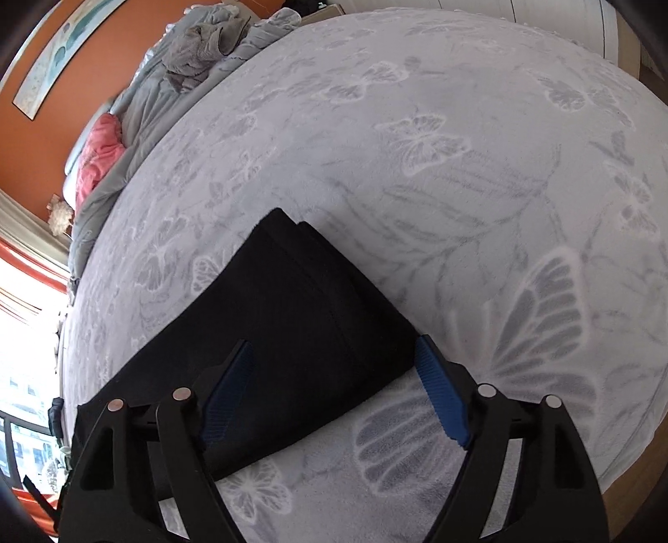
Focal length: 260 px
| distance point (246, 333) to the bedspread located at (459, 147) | 193 mm |
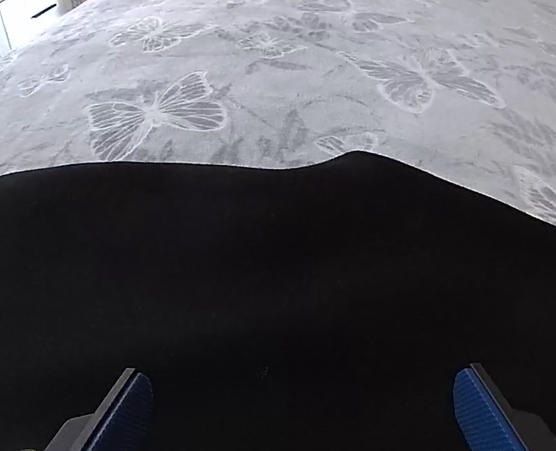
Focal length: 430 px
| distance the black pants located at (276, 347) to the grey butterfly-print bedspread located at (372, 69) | 315 mm |
